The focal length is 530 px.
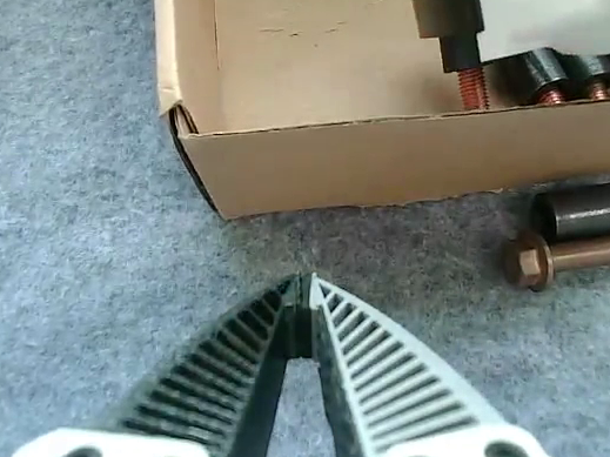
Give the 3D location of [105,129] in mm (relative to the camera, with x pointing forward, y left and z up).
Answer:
(203, 75, 37)

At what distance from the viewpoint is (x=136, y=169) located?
196 millimetres

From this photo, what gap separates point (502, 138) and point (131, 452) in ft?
0.405

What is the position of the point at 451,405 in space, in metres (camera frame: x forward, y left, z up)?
(0.085, -0.023, -0.028)

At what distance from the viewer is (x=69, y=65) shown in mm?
217

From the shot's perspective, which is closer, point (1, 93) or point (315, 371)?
point (315, 371)

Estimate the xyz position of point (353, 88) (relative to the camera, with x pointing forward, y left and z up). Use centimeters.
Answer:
(20.3, -1.9, 5.4)

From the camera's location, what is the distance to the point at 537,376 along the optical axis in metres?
0.159

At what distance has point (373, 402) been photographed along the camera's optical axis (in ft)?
0.286

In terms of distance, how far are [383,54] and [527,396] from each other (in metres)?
0.135

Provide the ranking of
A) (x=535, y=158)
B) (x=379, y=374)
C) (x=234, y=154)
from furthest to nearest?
1. (x=535, y=158)
2. (x=234, y=154)
3. (x=379, y=374)

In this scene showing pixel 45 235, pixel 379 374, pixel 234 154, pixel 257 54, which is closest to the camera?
pixel 379 374

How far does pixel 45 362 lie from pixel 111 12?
0.475 feet

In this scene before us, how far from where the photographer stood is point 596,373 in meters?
0.159

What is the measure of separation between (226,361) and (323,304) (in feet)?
0.084

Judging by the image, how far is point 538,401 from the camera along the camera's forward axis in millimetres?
157

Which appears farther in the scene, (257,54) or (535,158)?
(257,54)

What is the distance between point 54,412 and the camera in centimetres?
16.5

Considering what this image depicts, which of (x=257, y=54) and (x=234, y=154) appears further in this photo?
(x=257, y=54)

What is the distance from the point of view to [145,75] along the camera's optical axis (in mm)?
212

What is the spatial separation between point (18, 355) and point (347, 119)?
0.135m

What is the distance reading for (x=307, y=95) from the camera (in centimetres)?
20.3

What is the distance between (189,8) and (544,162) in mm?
122
